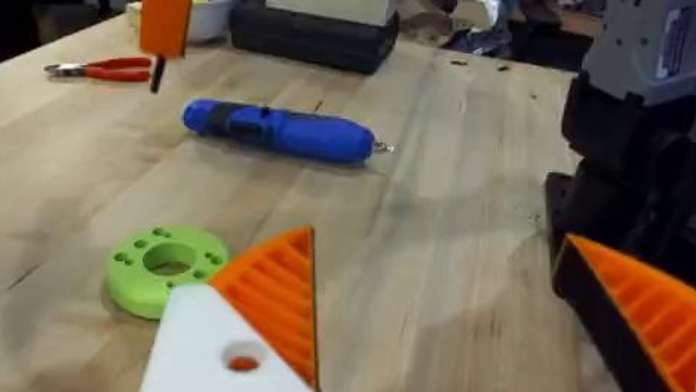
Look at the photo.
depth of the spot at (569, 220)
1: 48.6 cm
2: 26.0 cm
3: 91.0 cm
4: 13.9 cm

1: 48.6 cm

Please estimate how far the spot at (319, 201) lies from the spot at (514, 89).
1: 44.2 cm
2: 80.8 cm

1: 44.2 cm

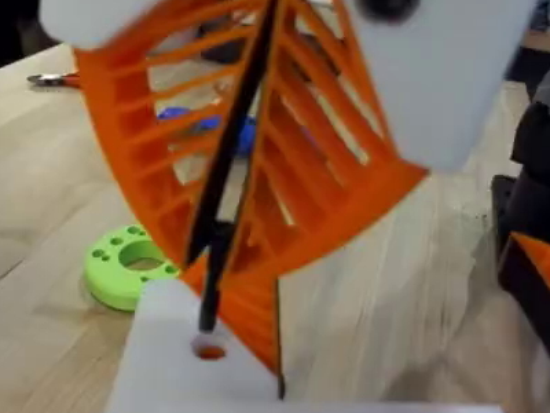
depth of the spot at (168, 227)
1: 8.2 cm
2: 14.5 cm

2: 14.5 cm

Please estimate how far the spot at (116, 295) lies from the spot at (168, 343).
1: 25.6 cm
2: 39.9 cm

1: 25.6 cm

